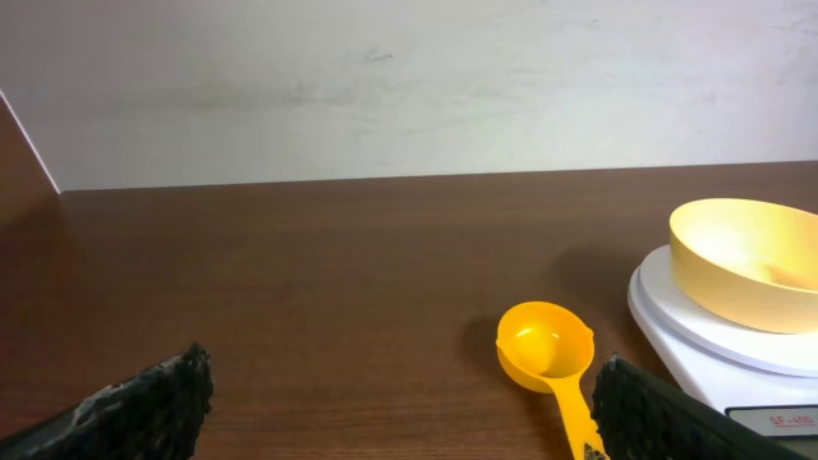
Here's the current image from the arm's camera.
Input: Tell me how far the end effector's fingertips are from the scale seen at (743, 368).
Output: 28.2 cm.
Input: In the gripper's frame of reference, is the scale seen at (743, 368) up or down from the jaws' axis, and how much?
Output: Down 12.5 cm.
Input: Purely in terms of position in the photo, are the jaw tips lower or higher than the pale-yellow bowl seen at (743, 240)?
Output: Lower.
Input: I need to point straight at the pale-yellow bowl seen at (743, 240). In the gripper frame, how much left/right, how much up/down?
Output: Right 27.2 cm, down 8.3 cm.
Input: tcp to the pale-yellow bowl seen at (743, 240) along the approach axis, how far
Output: 22.7 cm.
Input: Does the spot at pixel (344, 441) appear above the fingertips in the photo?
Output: No.
